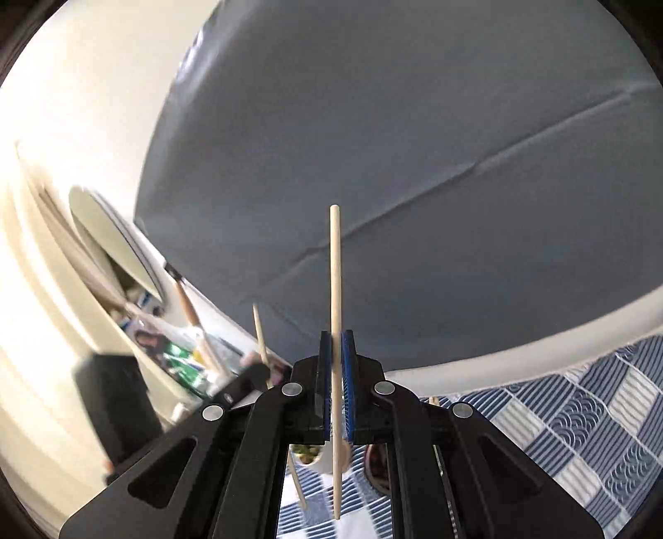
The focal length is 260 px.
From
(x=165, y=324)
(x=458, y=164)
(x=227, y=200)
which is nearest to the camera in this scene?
(x=458, y=164)

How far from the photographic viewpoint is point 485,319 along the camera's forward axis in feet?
1.001

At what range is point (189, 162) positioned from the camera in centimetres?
28.8

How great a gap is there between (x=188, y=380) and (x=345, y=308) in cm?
92.7

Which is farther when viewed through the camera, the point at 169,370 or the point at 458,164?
the point at 169,370

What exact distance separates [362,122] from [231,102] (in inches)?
5.66

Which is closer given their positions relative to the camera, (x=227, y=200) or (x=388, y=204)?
(x=388, y=204)

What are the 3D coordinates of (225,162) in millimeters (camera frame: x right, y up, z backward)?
(-129, 139, -272)

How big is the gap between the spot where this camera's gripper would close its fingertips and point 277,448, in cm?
7.7

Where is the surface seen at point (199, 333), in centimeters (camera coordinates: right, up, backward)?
(-31.5, -13.6, -54.6)

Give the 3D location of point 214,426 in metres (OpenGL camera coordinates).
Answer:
(-0.034, -0.043, -0.059)

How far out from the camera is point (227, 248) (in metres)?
0.391

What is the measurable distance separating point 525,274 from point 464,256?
0.084m

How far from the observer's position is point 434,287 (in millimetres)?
297

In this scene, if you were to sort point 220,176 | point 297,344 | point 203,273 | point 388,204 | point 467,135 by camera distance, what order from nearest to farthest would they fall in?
1. point 467,135
2. point 388,204
3. point 220,176
4. point 203,273
5. point 297,344

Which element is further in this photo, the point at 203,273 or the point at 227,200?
the point at 203,273

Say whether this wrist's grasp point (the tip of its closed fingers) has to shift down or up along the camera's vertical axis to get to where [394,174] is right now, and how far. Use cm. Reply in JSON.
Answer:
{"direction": "up", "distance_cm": 13.2}

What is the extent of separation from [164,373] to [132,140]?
3.359ft

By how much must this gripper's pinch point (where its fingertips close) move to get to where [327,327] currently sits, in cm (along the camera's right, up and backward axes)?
(-0.7, -5.3, -31.6)

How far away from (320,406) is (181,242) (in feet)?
1.554

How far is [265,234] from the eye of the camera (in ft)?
1.099

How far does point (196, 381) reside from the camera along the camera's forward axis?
91.4cm

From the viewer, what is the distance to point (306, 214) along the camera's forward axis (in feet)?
0.948

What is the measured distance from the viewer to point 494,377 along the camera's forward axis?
1.087 feet

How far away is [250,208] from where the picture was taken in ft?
1.020

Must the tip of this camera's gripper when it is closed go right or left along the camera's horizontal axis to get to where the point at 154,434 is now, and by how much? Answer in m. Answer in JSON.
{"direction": "left", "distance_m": 0.150}

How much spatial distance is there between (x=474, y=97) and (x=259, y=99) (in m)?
0.198
